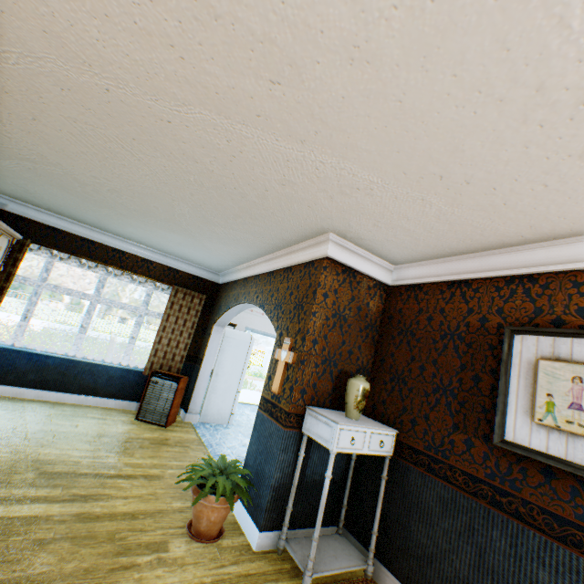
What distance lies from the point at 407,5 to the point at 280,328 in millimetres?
3082

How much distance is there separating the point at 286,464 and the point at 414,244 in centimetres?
259

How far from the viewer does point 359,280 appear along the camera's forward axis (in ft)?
11.8

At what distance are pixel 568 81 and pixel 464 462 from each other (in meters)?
2.64

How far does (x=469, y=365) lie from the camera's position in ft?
8.74

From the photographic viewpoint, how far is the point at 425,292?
330 centimetres

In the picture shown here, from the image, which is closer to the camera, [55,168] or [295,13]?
[295,13]

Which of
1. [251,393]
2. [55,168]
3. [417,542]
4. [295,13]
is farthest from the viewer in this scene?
[251,393]

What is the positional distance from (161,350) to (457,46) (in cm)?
633

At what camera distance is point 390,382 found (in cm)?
332

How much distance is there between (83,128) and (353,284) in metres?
3.00

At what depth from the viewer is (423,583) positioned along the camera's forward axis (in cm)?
243

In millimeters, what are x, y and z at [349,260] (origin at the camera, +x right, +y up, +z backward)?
(676, 367, -3406)

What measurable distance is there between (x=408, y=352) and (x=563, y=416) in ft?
4.59

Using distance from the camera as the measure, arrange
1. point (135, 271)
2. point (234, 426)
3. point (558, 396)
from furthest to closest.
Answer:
1. point (234, 426)
2. point (135, 271)
3. point (558, 396)

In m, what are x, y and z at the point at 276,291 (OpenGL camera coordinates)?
(-0.23, 0.01, -4.16)

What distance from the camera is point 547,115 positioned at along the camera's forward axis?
53.9 inches

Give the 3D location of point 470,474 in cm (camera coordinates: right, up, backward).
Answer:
(146, -149, -239)

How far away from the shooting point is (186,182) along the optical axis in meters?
2.90

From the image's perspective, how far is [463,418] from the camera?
2.57m

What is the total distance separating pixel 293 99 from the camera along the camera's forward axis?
64.3 inches

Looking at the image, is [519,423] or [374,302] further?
[374,302]

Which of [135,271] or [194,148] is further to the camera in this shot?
[135,271]
